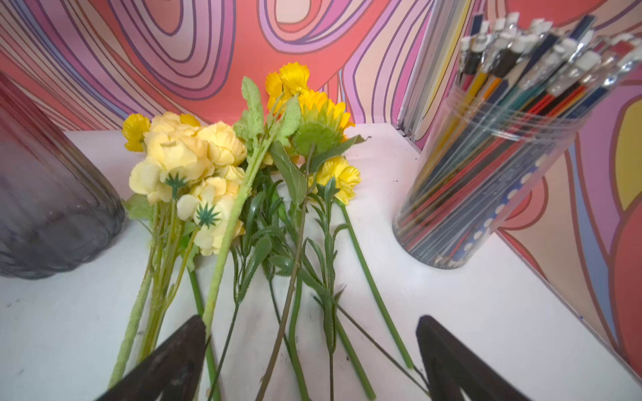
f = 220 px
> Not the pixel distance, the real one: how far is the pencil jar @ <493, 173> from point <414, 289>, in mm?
It's about 115 mm.
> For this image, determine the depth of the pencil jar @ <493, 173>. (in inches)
6.4 in, roughly.
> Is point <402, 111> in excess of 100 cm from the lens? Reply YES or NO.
NO
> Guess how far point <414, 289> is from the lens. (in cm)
Estimated at 21.3 cm.
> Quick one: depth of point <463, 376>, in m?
0.069 m, roughly.
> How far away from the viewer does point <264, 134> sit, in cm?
It's 23.6 cm away.
